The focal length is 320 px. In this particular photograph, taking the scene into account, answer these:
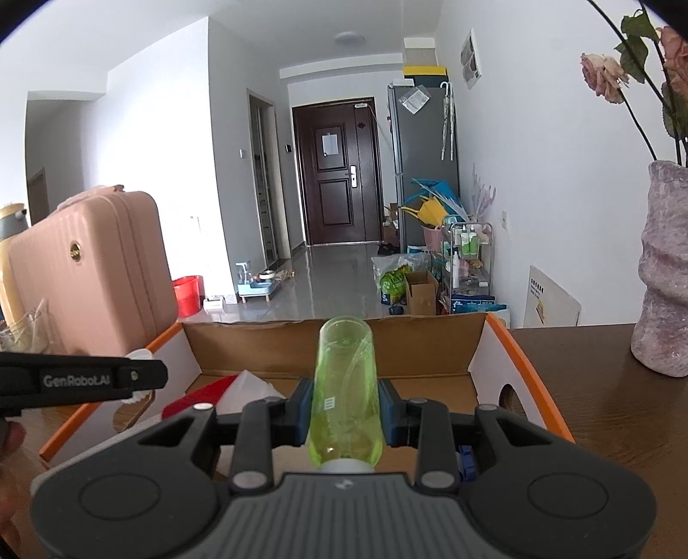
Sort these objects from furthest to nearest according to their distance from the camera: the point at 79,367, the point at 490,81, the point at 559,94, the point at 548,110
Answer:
1. the point at 490,81
2. the point at 548,110
3. the point at 559,94
4. the point at 79,367

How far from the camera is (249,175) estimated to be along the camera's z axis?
2.918 meters

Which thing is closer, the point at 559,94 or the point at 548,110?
the point at 559,94

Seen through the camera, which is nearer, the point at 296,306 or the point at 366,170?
the point at 296,306

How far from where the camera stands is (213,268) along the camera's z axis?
261.6 cm

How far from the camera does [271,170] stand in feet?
11.766

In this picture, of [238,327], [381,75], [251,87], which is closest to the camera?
[238,327]

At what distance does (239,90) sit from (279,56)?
108.6 centimetres

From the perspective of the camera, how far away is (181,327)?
0.319 meters

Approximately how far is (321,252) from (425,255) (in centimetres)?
209.4

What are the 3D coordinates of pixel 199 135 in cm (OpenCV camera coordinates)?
(-120.0, -144.3, 214.6)

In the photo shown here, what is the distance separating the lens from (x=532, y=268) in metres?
1.141

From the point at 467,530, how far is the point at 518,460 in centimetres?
2.5

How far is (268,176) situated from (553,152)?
3.387m

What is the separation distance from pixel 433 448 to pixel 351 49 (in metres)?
4.345

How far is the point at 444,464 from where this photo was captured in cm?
6.2

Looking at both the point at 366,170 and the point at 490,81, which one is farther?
the point at 366,170

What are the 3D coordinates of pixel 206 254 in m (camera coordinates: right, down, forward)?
(-1.206, -0.490, 2.566)

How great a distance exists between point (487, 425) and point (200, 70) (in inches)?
118.25

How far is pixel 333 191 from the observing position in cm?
429.7

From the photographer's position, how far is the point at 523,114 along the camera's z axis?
0.991 metres

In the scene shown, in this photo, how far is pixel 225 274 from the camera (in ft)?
8.604

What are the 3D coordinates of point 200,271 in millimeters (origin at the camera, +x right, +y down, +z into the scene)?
(-1297, -354, 2636)
